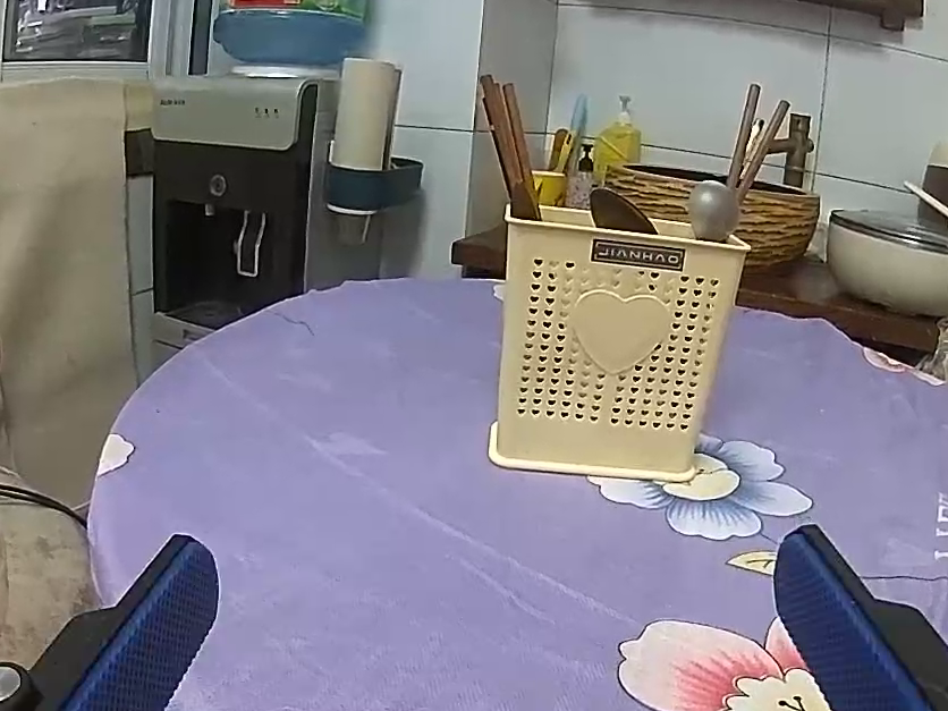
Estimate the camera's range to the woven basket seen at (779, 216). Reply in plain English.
The depth of the woven basket seen at (779, 216) is 1.011 meters.
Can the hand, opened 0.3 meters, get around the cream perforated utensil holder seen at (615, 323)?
yes
